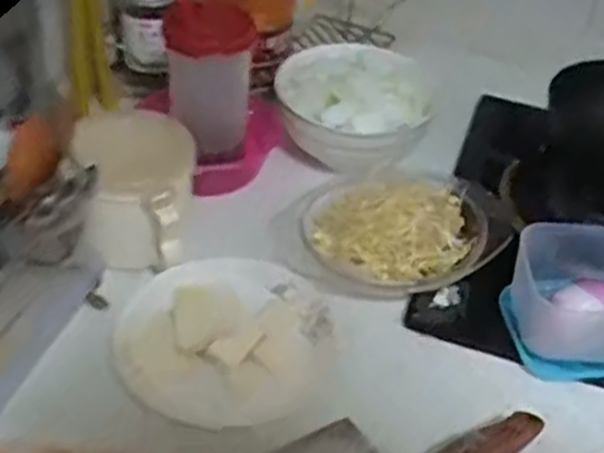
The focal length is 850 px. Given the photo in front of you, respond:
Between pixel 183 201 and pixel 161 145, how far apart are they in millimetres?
59

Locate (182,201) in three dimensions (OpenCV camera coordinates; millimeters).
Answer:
(-106, -22, 753)

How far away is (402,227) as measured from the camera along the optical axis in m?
0.782

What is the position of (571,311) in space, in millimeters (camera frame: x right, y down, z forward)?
(231, 73, 719)

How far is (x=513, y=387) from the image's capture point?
713 millimetres

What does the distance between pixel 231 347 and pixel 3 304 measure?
7.22 inches

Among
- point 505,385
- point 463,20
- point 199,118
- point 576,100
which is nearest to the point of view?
point 505,385

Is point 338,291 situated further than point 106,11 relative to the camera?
No

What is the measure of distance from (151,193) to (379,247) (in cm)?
21.5

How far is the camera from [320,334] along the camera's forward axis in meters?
0.725

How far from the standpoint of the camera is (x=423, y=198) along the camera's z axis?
77.8 cm

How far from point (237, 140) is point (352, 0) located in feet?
1.219

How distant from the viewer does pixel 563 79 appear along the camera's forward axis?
2.928 ft

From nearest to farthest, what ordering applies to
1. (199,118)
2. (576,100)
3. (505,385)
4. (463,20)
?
(505,385) < (199,118) < (576,100) < (463,20)

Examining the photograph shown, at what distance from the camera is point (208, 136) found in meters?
0.823

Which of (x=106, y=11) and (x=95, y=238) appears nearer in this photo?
(x=95, y=238)

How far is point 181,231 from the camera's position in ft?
2.396

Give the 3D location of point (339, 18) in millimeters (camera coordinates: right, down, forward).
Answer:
(52, -286, 1160)

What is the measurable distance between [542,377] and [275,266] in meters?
0.256

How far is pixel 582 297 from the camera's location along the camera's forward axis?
0.713 meters

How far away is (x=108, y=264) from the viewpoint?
2.505ft

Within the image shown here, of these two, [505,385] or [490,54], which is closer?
[505,385]

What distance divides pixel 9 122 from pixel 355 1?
695 millimetres
